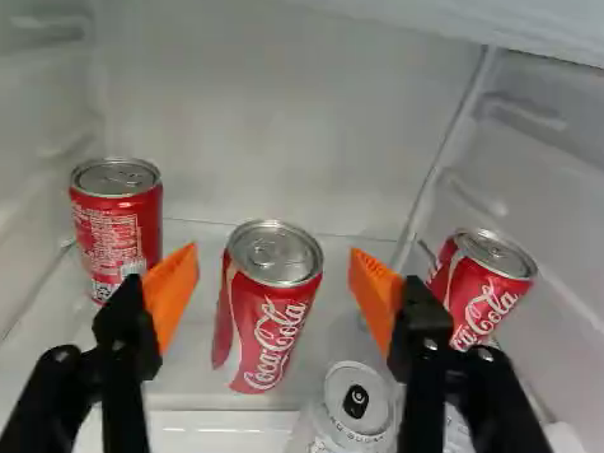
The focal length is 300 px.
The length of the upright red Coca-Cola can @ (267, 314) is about 112 mm.
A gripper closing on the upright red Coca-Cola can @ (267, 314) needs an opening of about 53 mm.
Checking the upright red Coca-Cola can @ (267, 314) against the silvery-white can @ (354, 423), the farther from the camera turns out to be the silvery-white can.
